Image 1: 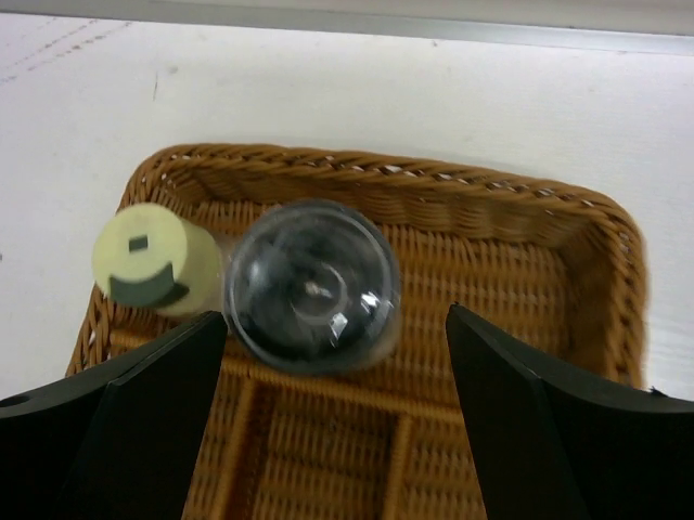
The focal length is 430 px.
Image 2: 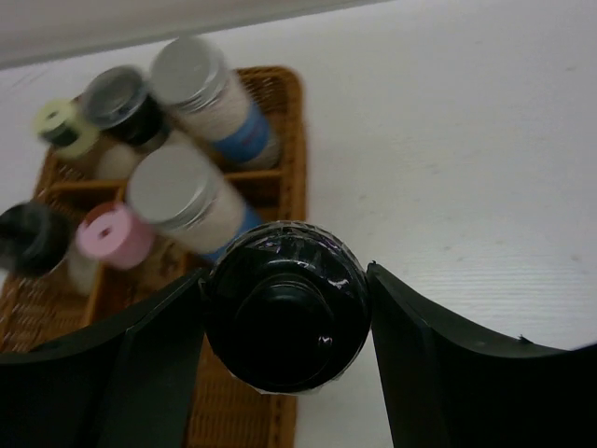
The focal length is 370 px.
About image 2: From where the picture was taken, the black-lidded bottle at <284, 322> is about 11.0 cm away.
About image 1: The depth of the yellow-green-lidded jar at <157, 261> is 18.6 cm.
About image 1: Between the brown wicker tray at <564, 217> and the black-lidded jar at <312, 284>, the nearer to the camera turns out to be the black-lidded jar.
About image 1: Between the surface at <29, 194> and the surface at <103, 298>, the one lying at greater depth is the surface at <29, 194>.
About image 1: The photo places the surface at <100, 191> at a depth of 33.6 cm.
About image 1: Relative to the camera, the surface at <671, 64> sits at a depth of 29.5 cm.
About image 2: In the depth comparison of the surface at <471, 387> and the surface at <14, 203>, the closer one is the surface at <471, 387>.
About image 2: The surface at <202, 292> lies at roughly 13.2 cm from the camera.
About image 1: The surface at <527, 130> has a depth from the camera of 29.8 cm.
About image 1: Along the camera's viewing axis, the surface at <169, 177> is 26.7 cm out.
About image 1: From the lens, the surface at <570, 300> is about 25.0 cm away.
